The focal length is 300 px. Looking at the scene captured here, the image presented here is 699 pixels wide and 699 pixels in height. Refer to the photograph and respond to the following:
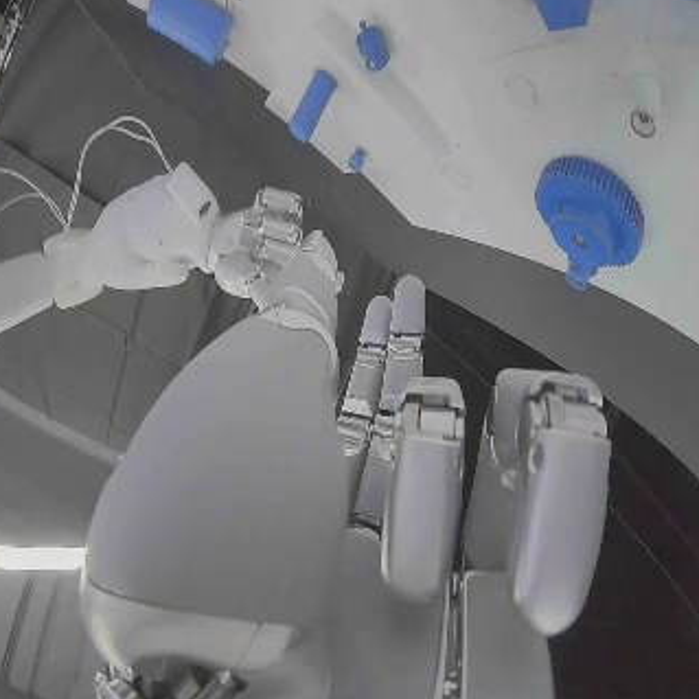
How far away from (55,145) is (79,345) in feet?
2.219

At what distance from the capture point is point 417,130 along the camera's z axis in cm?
17.1

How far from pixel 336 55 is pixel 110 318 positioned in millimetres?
1315

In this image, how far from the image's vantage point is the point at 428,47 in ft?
0.381

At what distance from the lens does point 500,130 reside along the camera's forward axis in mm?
138

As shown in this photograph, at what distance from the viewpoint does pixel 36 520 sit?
112.6 cm

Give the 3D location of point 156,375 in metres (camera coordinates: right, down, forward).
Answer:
(-0.871, 0.096, 1.165)

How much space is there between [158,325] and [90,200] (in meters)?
0.519

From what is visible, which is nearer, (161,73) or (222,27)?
(222,27)

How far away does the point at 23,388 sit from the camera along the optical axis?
0.773 meters

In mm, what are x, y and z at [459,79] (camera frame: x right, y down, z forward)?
(60, -107, 125)

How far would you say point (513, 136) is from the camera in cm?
13.6

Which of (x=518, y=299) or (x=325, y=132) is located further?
(x=518, y=299)

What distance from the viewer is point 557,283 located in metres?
0.245

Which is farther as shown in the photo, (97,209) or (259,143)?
(97,209)

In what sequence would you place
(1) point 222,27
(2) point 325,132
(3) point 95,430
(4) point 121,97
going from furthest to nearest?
(3) point 95,430
(4) point 121,97
(2) point 325,132
(1) point 222,27

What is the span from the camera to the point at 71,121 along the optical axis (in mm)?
657

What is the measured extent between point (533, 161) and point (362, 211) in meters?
0.404

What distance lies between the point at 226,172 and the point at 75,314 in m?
0.799

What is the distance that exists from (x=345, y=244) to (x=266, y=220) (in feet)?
3.023

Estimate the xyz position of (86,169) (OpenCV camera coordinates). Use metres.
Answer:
(-0.965, -0.566, 0.760)

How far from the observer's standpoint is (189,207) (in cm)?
29.0

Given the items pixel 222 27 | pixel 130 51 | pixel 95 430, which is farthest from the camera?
pixel 95 430
